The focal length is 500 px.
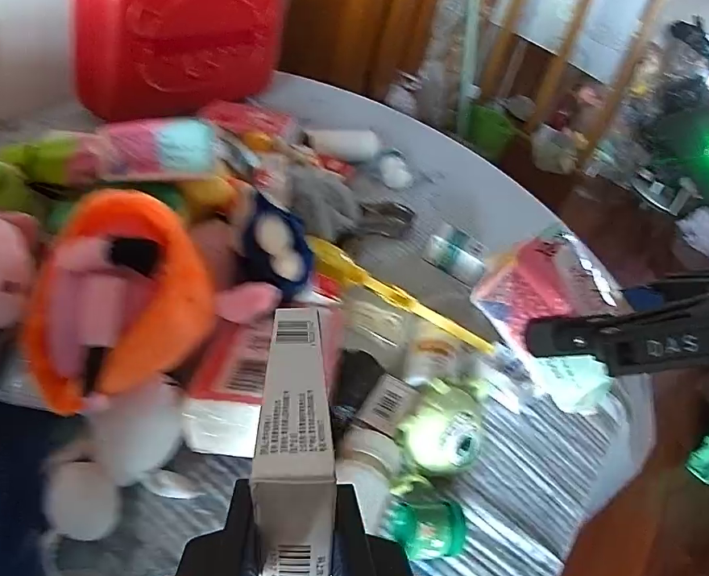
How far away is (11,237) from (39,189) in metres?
0.10

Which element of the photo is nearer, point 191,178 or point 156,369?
point 156,369

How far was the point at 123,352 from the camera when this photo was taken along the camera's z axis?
0.751 feet

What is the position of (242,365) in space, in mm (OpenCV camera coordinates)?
(-68, 47, 295)

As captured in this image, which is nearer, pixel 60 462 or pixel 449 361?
pixel 60 462

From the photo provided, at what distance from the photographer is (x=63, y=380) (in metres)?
0.24

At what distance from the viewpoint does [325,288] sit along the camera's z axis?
374mm

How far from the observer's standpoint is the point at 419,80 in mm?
1139

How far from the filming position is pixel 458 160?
2.688 feet

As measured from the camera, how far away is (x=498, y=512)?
0.35m

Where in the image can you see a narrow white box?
(294, 423)

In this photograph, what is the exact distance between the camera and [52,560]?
9.34 inches

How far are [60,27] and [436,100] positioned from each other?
0.93m

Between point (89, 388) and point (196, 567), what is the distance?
0.582 ft

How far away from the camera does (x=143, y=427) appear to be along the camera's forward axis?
0.907 feet

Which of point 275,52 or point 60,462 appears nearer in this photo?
point 60,462

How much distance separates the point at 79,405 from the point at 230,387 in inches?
3.51

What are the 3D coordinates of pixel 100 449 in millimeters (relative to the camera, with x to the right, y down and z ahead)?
(-157, 97, 267)
